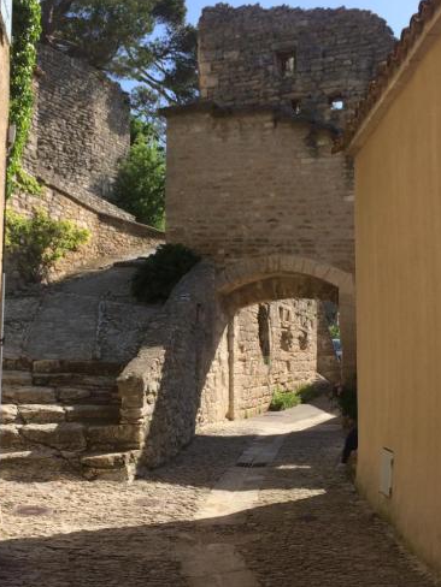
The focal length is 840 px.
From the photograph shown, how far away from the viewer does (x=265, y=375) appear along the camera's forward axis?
66.8 ft

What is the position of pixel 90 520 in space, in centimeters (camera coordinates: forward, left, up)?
(755, 117, -206)

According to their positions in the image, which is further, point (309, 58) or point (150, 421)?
point (309, 58)

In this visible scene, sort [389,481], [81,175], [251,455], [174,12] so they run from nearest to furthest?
[389,481] < [251,455] < [81,175] < [174,12]

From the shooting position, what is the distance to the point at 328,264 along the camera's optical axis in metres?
16.0

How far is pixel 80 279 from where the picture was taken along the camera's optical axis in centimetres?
1623

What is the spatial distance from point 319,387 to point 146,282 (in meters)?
10.2

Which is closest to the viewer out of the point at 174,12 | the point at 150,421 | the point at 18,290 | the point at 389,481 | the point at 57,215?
the point at 389,481

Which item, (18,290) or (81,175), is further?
(81,175)

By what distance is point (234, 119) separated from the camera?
1656 centimetres

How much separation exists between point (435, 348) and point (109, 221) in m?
15.5

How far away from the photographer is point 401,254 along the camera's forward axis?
7079 millimetres

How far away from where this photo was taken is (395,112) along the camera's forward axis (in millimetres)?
7337

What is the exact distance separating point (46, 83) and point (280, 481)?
19.7 metres

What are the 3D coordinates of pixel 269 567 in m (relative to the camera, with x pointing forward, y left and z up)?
(6.14, -0.35, -1.99)

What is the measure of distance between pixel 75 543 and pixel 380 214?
4035mm

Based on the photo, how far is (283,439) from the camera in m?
14.6

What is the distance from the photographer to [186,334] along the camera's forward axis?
12.9 m

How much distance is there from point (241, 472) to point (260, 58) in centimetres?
1163

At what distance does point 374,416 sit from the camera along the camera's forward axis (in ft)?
27.3

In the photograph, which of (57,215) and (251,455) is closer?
(251,455)

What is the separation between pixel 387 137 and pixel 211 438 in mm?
7887

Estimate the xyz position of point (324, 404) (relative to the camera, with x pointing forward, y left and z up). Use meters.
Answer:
(22.44, -2.76, -2.96)
